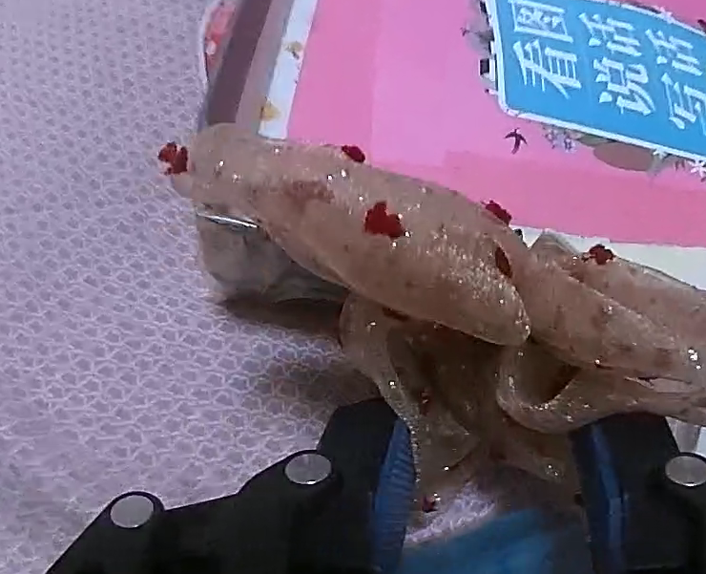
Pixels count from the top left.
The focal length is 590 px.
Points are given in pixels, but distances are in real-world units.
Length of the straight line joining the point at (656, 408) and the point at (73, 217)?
14.3 cm
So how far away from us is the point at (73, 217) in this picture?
14.5 cm
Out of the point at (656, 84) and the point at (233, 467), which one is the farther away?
the point at (656, 84)
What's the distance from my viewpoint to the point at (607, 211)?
17.2 cm
